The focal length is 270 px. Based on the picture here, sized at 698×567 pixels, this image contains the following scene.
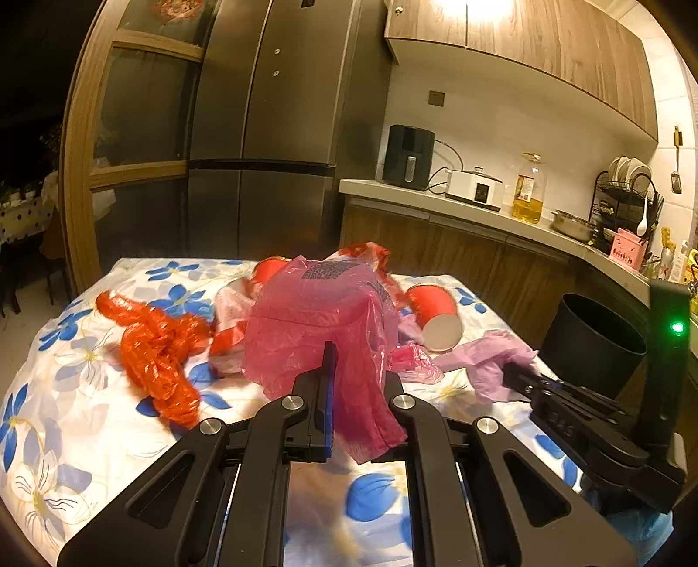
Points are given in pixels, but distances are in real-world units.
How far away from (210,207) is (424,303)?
1.03 m

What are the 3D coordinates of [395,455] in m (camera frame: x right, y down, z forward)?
(0.014, 0.050, 0.068)

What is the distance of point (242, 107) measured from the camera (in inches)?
31.57

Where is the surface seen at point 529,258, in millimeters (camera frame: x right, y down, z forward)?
(661, -96, 814)

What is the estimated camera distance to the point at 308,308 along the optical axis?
0.12 m

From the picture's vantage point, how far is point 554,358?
352 millimetres

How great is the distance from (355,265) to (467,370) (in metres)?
0.14

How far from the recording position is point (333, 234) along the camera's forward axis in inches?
39.12

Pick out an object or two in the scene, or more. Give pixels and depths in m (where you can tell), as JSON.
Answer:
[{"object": "floral tablecloth", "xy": [87, 435]}, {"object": "twisted orange bag", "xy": [156, 349], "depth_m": 0.181}, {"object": "pink plastic bag", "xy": [318, 323], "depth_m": 0.114}, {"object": "red paper cup", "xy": [436, 318], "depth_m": 0.288}]

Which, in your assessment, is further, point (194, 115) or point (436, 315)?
point (194, 115)

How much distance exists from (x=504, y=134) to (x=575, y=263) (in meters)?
0.80

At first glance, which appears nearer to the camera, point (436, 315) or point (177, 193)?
point (436, 315)

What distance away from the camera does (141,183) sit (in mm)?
842

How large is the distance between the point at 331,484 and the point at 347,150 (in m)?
0.99

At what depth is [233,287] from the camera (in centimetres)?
24.4

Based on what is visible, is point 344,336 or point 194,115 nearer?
point 344,336

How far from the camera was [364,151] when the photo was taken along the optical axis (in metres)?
1.10

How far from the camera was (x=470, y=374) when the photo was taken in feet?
0.65
